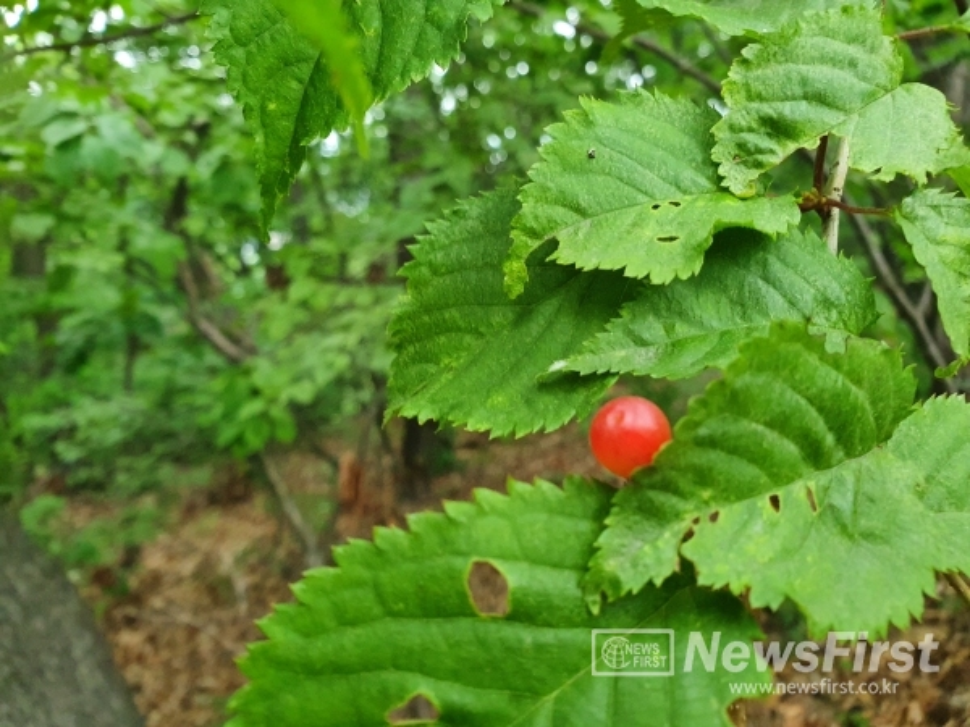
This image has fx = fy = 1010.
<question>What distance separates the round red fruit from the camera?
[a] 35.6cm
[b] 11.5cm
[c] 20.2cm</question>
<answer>b</answer>
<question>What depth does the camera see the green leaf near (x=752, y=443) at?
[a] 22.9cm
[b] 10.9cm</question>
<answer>b</answer>
